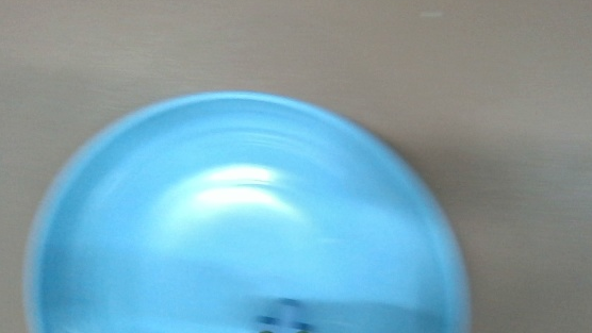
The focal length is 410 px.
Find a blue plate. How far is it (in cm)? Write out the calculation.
Location: (218, 216)
Edges: (28, 256), (455, 241)
Size in the image = √((455 − 28)² + (256 − 241)²) = 427 px
Actual size ≈ 20.1 cm
Distance from the camera = focal length × actual size / size in the image = 410 × 20.1 / 427 = 19.3 cm
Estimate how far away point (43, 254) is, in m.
0.191
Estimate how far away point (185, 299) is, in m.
0.212
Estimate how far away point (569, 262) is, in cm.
19.8
